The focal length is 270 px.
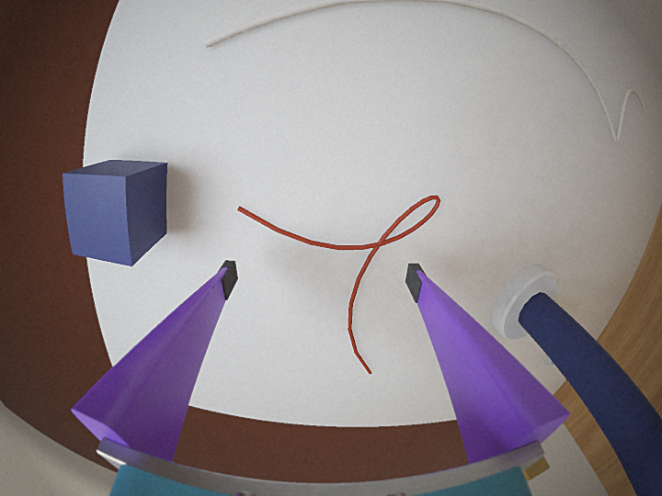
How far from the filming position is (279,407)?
10.73 inches

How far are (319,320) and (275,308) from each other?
0.126ft

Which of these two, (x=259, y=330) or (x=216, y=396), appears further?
(x=216, y=396)

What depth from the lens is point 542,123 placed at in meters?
0.169

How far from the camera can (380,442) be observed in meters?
1.689

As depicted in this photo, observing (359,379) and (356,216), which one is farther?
(359,379)

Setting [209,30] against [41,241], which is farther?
[41,241]

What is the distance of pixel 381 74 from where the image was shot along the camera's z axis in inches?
5.87

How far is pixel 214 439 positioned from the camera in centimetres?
149.0

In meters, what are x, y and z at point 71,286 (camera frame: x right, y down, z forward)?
(-1.278, 0.188, 0.894)

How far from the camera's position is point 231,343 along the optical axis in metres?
0.225

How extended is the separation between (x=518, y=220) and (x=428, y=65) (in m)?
0.155

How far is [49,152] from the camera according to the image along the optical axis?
641 millimetres

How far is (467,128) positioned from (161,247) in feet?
0.807

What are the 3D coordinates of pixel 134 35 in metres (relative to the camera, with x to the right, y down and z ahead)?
(-0.137, -0.148, 0.112)

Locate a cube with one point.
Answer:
(116, 209)

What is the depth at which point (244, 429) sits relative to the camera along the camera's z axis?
1434 millimetres

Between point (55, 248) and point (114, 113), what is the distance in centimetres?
132.7
